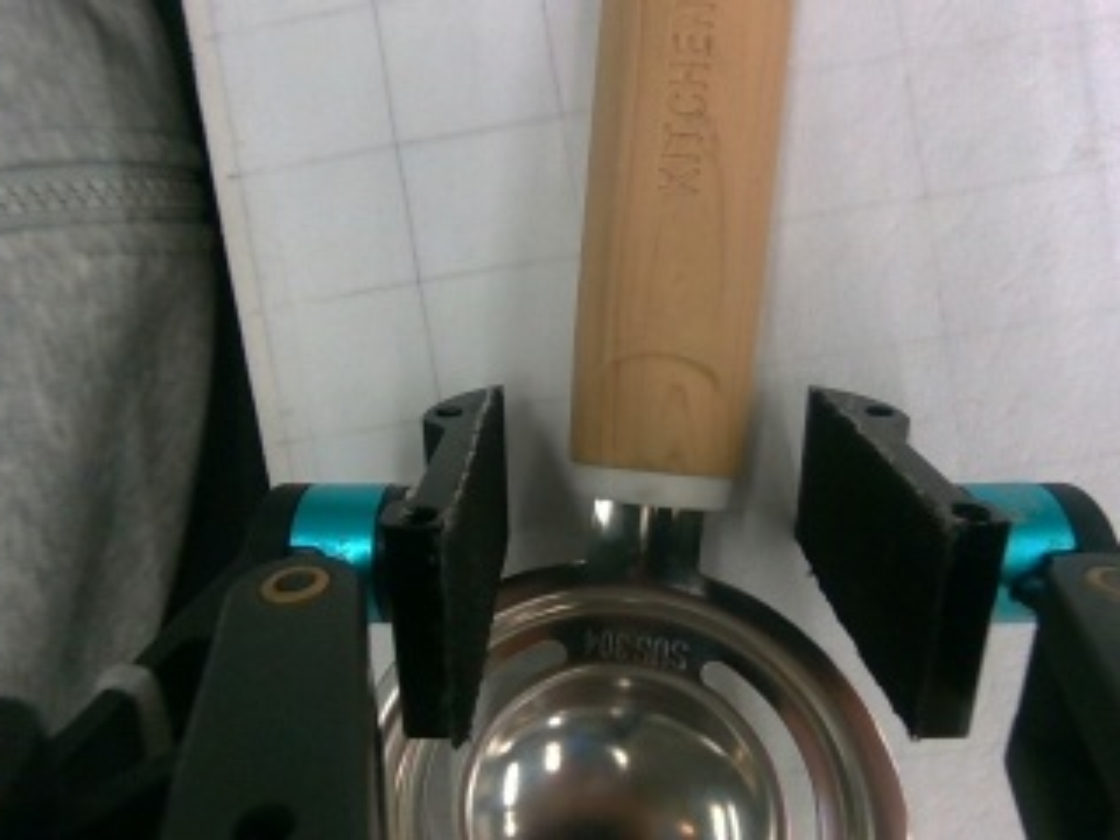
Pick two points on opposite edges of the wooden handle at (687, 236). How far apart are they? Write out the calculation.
True size ≈ 2.2 cm
Opposite edges: (587, 227), (765, 243)
Apparent size = sqrt((765 - 587)^2 + (243 - 227)^2) = 179 px
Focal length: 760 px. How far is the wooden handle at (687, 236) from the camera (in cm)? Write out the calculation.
Depth = focal length * true size / apparent size = 760 * 2.2 / 179 = 9.3 cm
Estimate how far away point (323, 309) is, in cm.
11.1
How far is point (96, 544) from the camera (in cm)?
18.5
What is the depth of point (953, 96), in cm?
10.5
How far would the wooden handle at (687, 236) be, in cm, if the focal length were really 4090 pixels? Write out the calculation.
Depth = focal length * true size / apparent size = 4090 * 2.2 / 179 = 50.3 cm
